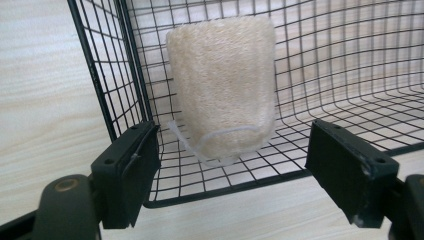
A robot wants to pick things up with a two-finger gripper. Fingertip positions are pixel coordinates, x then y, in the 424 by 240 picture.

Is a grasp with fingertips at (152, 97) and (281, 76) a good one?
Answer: Yes

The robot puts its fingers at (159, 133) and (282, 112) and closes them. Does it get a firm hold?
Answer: Yes

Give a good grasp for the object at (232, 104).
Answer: [[159, 101], [277, 87]]

